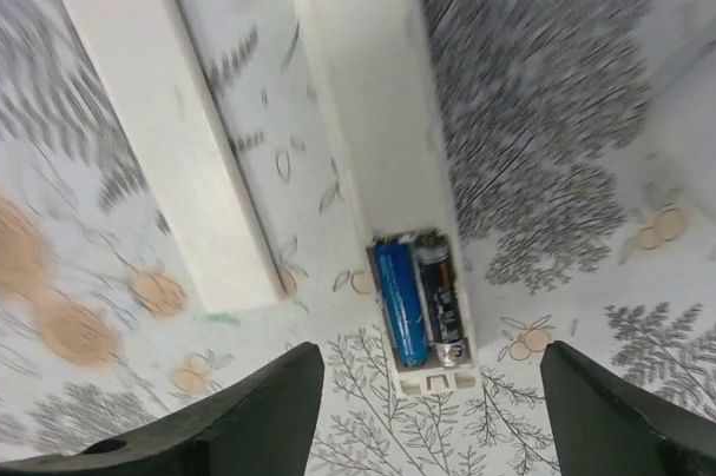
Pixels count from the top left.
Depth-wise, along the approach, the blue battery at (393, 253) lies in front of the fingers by 2 cm.
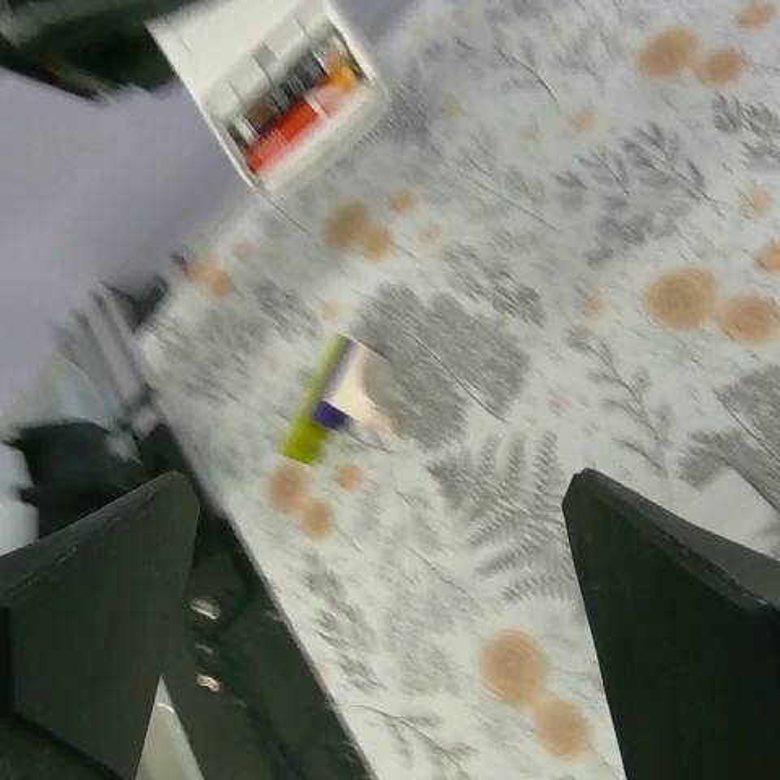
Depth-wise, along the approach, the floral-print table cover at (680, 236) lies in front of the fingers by 27 cm.
